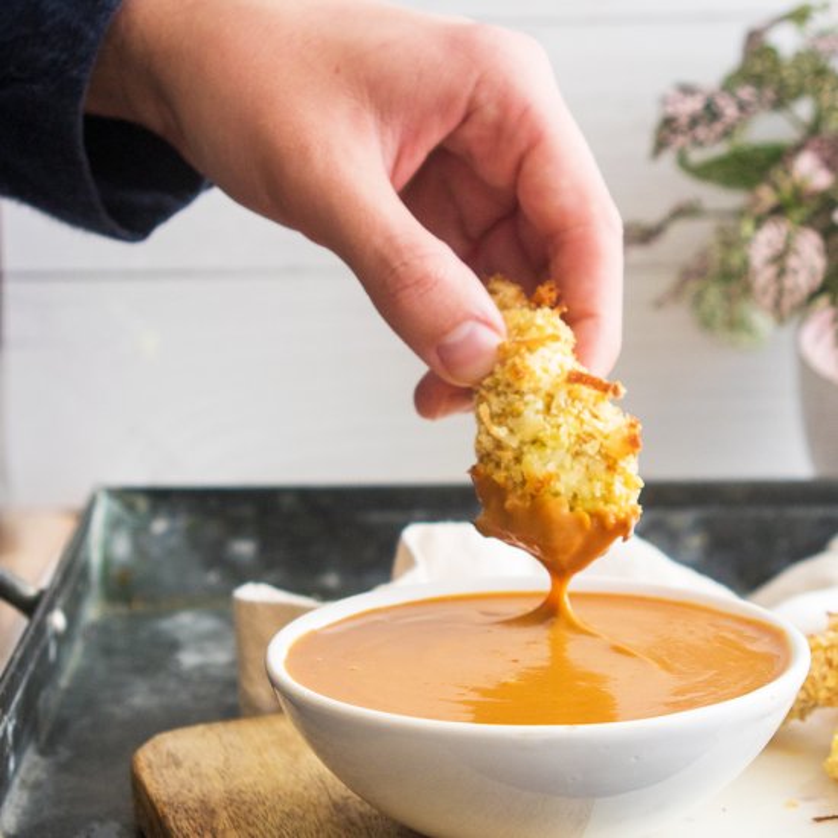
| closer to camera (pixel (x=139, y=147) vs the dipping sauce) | dipping sauce |
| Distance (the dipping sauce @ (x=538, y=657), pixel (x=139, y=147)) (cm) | 24 |
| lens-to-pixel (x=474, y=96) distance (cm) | 57 |
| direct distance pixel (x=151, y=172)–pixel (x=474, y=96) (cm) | 12 |
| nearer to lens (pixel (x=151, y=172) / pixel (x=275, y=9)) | pixel (x=275, y=9) |
